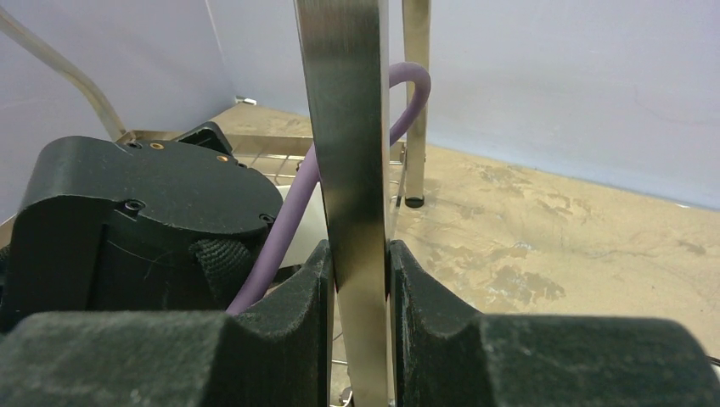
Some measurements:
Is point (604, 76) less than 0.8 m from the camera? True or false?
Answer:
True.
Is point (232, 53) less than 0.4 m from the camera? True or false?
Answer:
False.
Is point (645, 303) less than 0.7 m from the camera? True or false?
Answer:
True.
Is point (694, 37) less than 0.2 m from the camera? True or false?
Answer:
False.
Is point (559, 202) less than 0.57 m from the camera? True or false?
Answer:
True.
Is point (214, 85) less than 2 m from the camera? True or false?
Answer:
True.
